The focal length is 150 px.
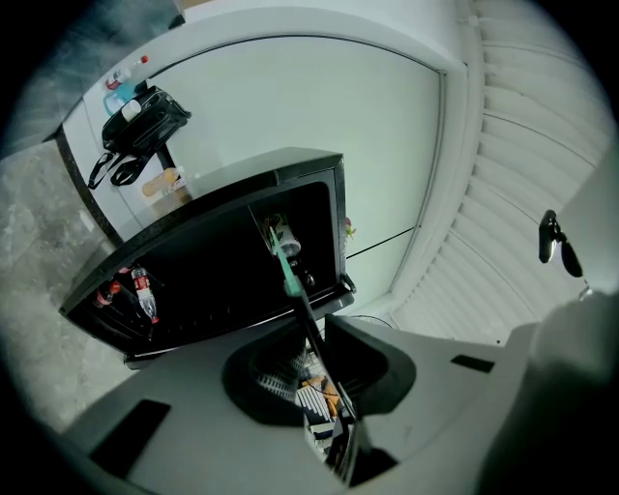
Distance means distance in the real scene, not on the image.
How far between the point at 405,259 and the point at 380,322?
2.092 metres

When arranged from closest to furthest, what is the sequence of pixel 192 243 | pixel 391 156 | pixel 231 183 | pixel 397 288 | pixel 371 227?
pixel 231 183 < pixel 192 243 < pixel 391 156 < pixel 371 227 < pixel 397 288

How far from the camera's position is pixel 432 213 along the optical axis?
1493 millimetres

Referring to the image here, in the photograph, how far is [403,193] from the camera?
126.8 centimetres

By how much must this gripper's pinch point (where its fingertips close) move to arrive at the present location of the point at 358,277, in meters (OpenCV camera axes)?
(0.635, 0.385, 1.835)

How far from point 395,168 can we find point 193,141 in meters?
1.387

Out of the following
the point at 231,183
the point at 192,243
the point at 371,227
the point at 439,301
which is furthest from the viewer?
the point at 439,301

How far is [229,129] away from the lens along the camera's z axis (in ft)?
1.771

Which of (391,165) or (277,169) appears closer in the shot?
(277,169)

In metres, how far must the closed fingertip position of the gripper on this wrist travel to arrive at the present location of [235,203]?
0.184

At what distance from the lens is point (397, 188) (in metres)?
1.189

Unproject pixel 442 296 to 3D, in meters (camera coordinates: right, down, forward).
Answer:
(2.252, 0.864, 1.951)

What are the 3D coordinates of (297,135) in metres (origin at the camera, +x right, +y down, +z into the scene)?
(-0.078, -0.600, 0.678)

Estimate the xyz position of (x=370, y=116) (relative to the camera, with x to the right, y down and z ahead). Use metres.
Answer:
(0.380, -0.839, 0.717)

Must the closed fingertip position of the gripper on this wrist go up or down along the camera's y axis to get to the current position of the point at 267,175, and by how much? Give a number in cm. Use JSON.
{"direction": "up", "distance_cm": 15.3}

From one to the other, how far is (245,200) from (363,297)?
2.742 metres

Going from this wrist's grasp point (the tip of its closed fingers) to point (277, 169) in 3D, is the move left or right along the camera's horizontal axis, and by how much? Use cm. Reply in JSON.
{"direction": "left", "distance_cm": 5.7}

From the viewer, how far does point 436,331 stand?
217.5 centimetres

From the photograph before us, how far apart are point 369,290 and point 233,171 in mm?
2657

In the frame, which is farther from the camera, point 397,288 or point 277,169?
point 397,288

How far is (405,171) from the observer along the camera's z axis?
43.37 inches

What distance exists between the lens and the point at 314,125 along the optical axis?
2.191 feet

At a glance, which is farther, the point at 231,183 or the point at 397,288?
the point at 397,288

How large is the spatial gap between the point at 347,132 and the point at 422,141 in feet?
2.725

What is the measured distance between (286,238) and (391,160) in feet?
3.656

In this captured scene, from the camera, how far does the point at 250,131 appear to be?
0.584m

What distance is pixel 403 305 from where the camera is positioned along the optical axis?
10.198 ft
